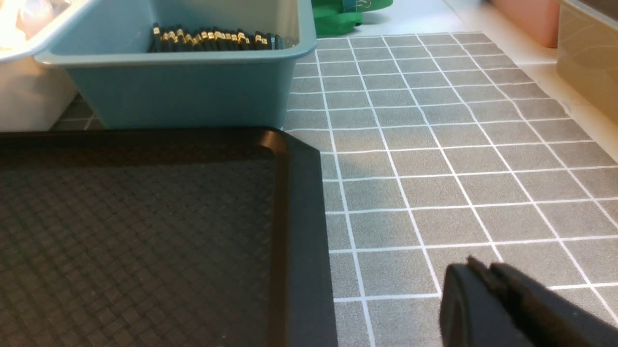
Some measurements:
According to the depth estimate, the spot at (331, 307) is 227 millimeters from the camera.
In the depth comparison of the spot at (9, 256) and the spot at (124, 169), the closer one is the spot at (9, 256).
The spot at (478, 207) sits 333 millimeters from the camera.
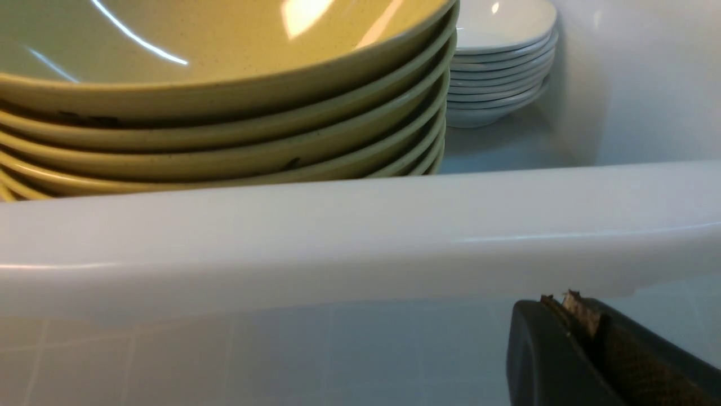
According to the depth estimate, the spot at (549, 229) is 131 millimeters from the camera.
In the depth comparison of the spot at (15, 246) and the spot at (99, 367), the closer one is the spot at (15, 246).
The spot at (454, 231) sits 132 millimeters from the camera.
